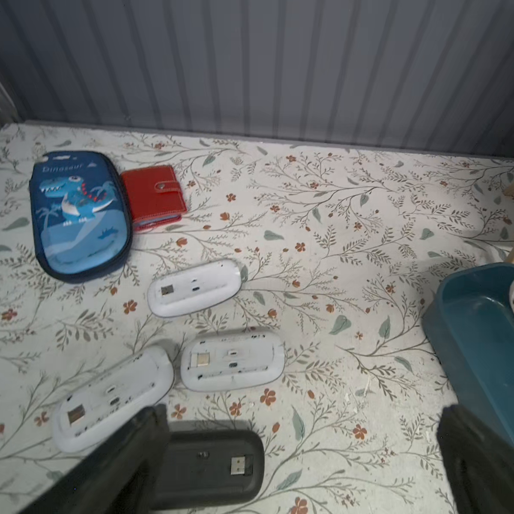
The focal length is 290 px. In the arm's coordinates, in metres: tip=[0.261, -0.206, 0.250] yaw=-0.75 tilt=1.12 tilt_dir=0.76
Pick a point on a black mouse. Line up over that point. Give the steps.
Black mouse: at (208, 467)
Going straight down, the gripper lands at: (267, 466)
Error right in the image ≈ -0.055 m
Error up in the image ≈ -0.003 m
Image right, in the arm's axes = (cos(yaw), sin(yaw)) = (cos(-0.75), sin(-0.75)) = (0.732, -0.682)
Image up, in the arm's axes = (-sin(yaw), cos(yaw)) = (0.682, 0.732)
Move = error right · image right + error up · image up = -0.055 · (0.732, -0.682) + (-0.003) · (0.682, 0.732) = (-0.042, 0.035) m
New position = tip + move = (0.261, -0.206) + (-0.042, 0.035) = (0.219, -0.171) m
Distance to move = √((-0.042)² + 0.035²) = 0.055 m
Lined up before the move (within 0.02 m)? 0.055 ≥ 0.02, so no
